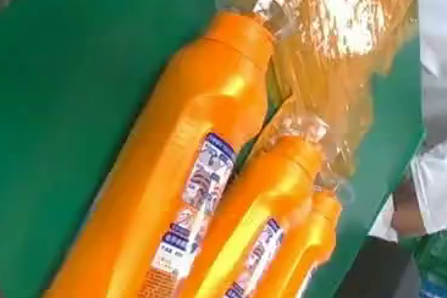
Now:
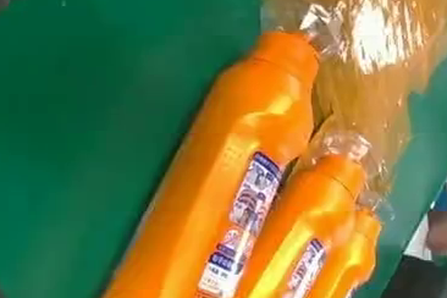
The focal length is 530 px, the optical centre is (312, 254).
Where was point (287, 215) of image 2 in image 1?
[244, 195]
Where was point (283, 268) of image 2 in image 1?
[240, 247]
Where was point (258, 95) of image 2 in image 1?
[210, 76]
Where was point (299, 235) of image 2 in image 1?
[256, 215]
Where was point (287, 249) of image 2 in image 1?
[244, 229]
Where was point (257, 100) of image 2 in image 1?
[209, 81]
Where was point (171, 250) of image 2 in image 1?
[124, 230]
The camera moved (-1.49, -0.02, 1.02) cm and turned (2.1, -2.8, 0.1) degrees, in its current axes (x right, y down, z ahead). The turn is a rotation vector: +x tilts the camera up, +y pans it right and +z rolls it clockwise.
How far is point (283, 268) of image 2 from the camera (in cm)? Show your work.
Same point in image 1: (240, 247)
Lens distortion: small
Corrected for the turn = (240, 247) rotated by (-2.1, 2.8, -0.1) degrees = (266, 267)
Shift in x = 266 − 283 = -17 px
Pixels from centre = 266 − 312 = -46 px
Depth = (focal length × move right − pixels from centre × move ahead) / shift = (530 × (-1.49) − (-46) × 1.02) / (-17) = (-789.7 − (-46.92)) / (-17) = -742.78 / (-17) = 43.7 cm
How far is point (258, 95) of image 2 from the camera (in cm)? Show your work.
Same point in image 1: (210, 76)
Lens distortion: small
Corrected for the turn = (210, 76) rotated by (-2.1, 2.8, -0.1) degrees = (237, 99)
Shift in x = 237 − 258 = -21 px
Pixels from centre = 237 − 312 = -75 px
Depth = (focal length × move right − pixels from centre × move ahead) / shift = (530 × (-1.49) − (-75) × 1.02) / (-21) = (-789.7 − (-76.5)) / (-21) = -713.2 / (-21) = 34.0 cm
